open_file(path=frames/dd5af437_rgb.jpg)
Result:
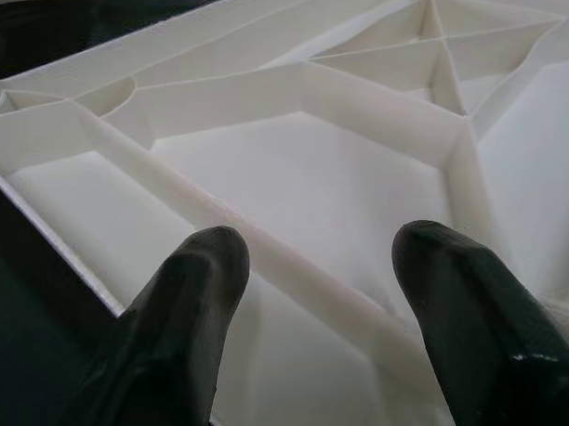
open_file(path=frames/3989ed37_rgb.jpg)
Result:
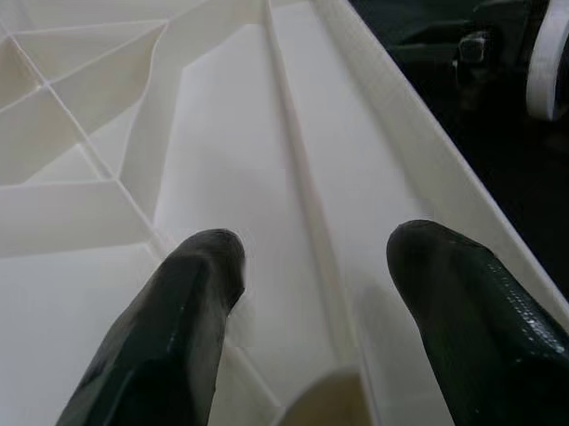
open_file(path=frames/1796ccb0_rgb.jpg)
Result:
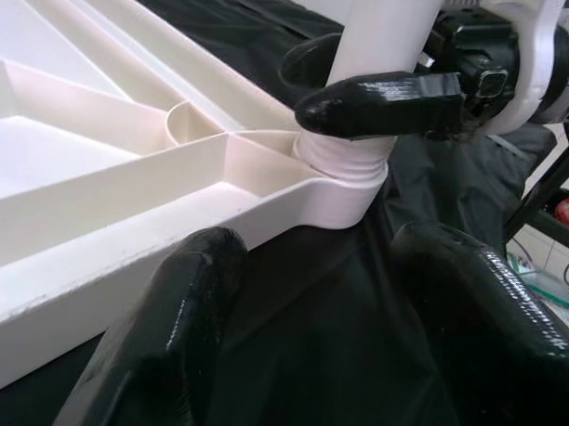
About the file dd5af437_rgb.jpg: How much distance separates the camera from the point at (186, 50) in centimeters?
20.9 cm
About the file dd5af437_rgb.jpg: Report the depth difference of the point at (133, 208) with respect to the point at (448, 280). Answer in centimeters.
8.5 cm
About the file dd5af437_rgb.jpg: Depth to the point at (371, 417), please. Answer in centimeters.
10.4 cm
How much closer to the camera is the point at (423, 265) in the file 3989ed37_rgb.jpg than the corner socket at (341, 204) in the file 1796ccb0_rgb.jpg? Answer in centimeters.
11.9 cm
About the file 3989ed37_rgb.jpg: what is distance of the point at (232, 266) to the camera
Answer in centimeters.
9.0 cm
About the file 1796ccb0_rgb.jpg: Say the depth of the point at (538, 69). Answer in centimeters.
15.0 cm
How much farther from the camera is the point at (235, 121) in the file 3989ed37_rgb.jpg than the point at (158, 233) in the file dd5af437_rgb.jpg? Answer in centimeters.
3.4 cm
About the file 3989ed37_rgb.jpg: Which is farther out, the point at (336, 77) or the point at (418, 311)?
the point at (336, 77)
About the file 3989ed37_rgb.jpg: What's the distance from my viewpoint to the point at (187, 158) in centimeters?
16.7 cm
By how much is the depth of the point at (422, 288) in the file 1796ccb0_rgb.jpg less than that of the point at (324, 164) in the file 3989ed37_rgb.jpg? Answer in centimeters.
7.4 cm
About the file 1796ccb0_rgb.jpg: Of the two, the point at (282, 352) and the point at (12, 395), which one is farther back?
the point at (282, 352)
